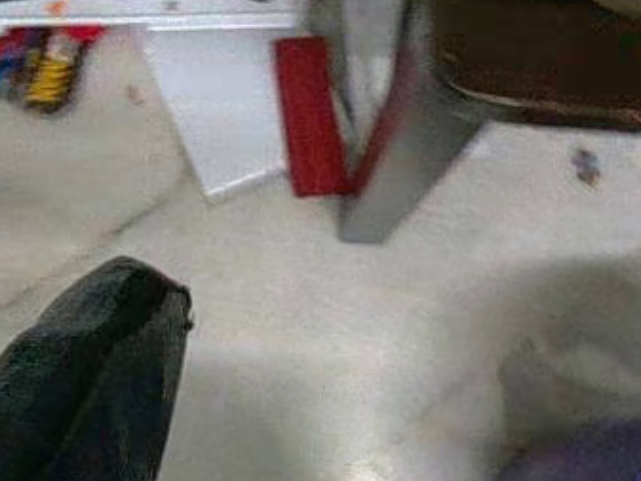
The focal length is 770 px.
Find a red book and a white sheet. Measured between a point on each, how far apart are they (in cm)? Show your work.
Red book: pixel (309, 115), depth ≈ 67.6 cm
White sheet: pixel (213, 107), depth ≈ 67.9 cm
Difference across the image ≈ 8.5 cm
Depth difference = 67.9 - 67.6 = 0.3 cm
Total distance = √(difference across the image² + depth difference²) = √(8.5² + 0.3²) = 8.5 cm
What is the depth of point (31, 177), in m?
0.67
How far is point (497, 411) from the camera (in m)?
0.71
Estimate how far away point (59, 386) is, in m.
0.07
